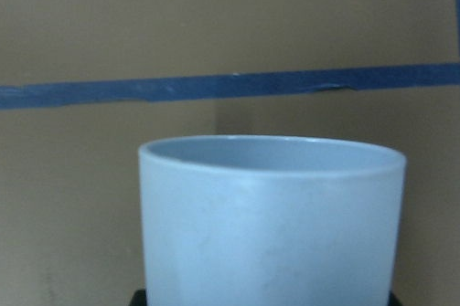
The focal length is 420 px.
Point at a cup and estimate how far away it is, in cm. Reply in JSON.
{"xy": [269, 230], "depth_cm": 12.0}
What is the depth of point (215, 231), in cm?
12.3
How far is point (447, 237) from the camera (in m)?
0.191
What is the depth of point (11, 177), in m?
0.175
